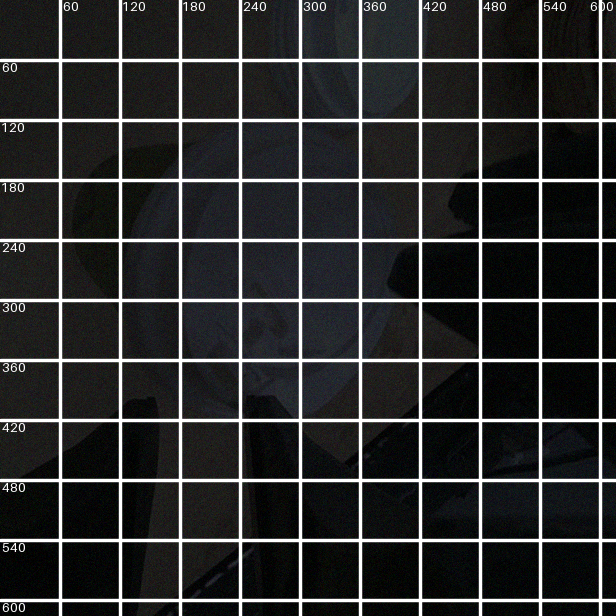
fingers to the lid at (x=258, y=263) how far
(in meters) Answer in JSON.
{"estimate_m": 0.041}

